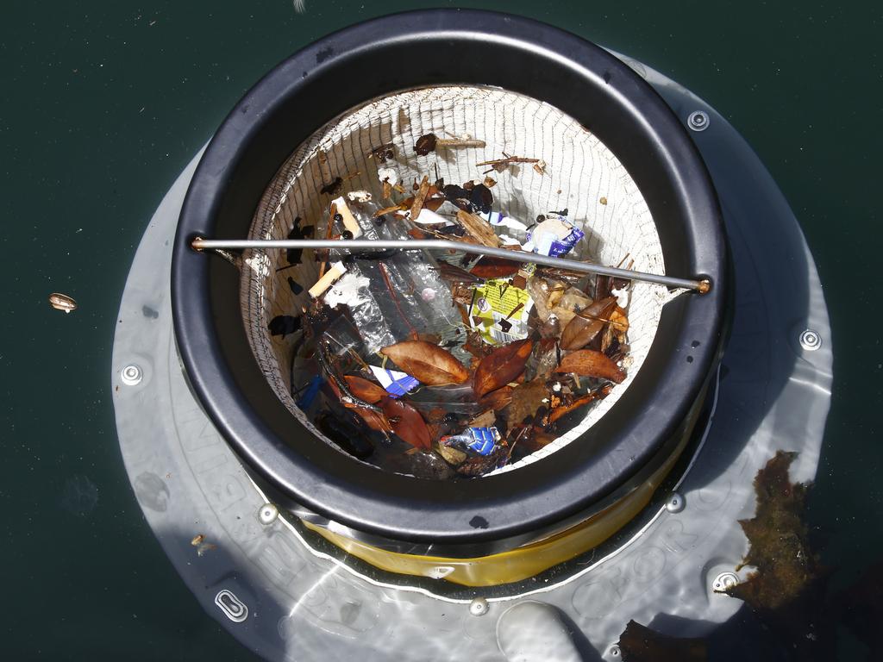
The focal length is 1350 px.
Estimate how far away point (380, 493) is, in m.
1.090
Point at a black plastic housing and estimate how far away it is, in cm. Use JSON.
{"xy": [410, 67], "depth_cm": 121.8}
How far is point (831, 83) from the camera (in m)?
1.408
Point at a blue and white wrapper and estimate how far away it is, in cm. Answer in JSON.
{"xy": [554, 236], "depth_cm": 137.4}
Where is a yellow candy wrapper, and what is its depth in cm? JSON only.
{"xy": [500, 310], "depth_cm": 140.0}
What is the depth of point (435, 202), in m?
1.413
